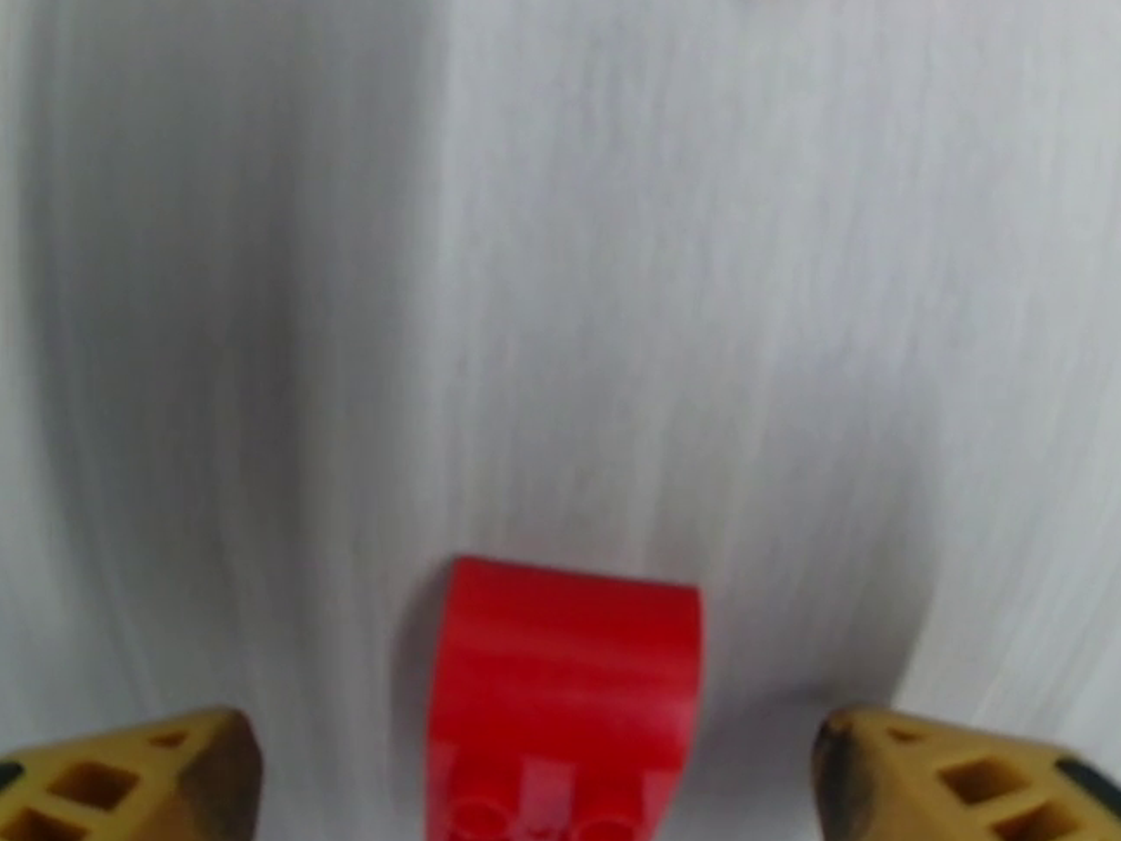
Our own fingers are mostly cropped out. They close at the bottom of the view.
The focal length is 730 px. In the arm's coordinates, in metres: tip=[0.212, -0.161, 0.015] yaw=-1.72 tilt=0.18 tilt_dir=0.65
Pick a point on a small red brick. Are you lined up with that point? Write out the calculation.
Small red brick: at (563, 718)
Spot straight below the gripper: (539, 759)
Offset right in the image: about 0.003 m
Offset up in the image: about 0.018 m
Image right, in the arm's axes = (cos(yaw), sin(yaw)) = (cos(-1.72), sin(-1.72)) = (-0.149, -0.989)
Image up, in the arm's axes = (-sin(yaw), cos(yaw)) = (0.989, -0.149)
Move = offset right * image right + offset up * image up = 0.003 * (-0.149, -0.989) + 0.018 * (0.989, -0.149) = (0.017, -0.006) m
Target = tip + move = (0.212, -0.161) + (0.017, -0.006) = (0.229, -0.167) m
Distance to move = sqrt(0.017^2 + (-0.006)^2) = 0.018 m
Lined up (within 0.02 m)? 0.018 < 0.02, so yes
